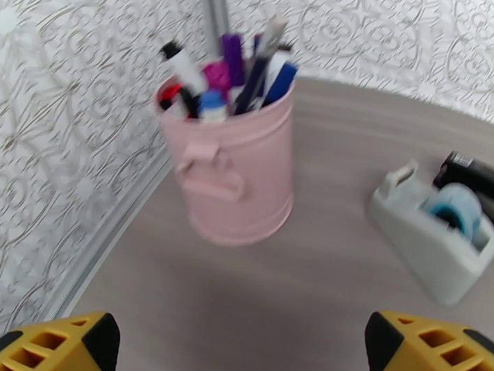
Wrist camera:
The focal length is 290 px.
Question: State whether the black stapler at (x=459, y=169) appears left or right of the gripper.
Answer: right

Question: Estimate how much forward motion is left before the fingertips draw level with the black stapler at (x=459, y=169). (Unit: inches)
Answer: 5.5

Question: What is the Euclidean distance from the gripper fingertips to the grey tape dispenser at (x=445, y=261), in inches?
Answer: 6.1

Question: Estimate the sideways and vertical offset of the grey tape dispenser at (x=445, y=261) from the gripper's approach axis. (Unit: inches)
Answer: right 5.6 / down 1.0

